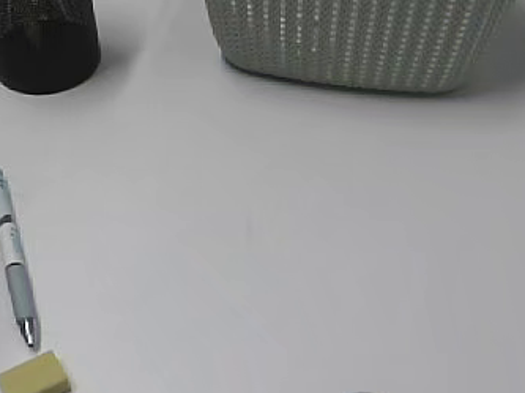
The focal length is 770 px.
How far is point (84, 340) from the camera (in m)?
0.388
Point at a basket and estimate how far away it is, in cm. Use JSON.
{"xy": [357, 19], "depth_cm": 45.0}
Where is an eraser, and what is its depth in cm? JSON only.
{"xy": [38, 382], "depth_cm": 36.2}
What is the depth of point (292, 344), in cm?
37.9
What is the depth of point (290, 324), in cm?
38.7
